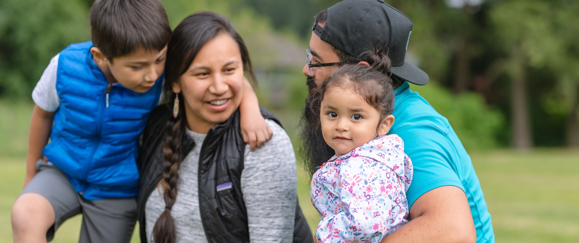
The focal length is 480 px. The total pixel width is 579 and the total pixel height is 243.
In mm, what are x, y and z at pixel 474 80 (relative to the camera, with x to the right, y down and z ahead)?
(10615, -2353, 27391)

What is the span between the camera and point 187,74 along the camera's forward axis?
2.67 meters

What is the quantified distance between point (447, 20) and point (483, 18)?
2347 mm

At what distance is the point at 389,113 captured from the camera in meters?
2.15

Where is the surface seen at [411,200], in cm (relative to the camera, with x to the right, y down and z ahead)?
(50, 33, 196)

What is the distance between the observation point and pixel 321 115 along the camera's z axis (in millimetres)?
2123

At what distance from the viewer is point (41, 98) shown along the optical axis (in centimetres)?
289

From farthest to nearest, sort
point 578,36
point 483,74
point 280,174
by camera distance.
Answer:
point 483,74 → point 578,36 → point 280,174

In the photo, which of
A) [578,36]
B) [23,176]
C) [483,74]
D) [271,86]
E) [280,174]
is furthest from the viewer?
[271,86]

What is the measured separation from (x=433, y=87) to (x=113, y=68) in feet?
65.4

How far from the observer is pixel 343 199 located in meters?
1.90

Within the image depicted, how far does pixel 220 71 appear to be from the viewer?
2.67 meters

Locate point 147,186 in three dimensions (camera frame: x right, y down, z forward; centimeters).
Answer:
(-84, 39, 282)

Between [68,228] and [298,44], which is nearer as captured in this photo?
[68,228]

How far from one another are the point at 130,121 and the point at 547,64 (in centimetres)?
2329

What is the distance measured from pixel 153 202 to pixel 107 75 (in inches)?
31.8

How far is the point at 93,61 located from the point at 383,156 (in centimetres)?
186

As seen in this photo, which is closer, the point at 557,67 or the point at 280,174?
the point at 280,174

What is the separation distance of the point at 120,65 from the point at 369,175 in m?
1.62

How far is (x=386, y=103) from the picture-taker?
207 centimetres

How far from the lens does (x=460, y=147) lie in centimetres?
221

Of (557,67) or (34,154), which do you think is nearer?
(34,154)

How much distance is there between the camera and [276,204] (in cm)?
263
